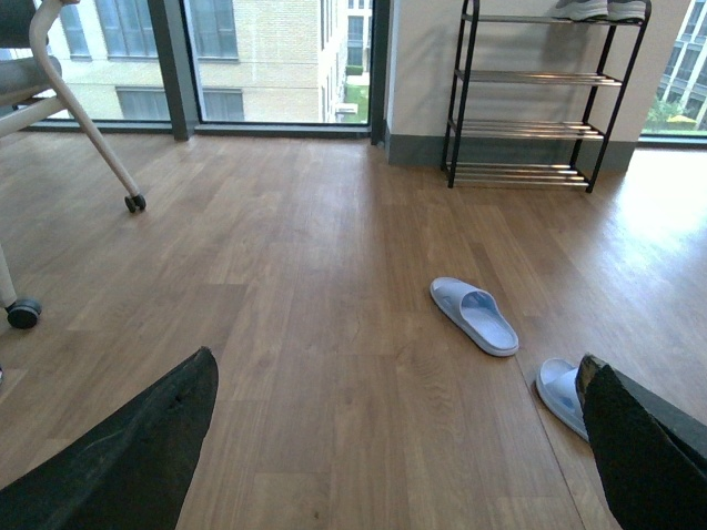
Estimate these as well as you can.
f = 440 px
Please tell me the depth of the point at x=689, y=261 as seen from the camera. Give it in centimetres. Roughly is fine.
about 111 cm

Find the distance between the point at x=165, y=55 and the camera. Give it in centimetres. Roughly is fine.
about 179 cm

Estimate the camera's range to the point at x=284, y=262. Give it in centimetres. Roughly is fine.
about 111 cm

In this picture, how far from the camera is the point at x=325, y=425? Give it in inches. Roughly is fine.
about 27 in

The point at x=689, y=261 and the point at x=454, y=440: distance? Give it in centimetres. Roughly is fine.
about 88 cm

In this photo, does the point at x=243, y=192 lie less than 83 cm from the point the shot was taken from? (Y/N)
N

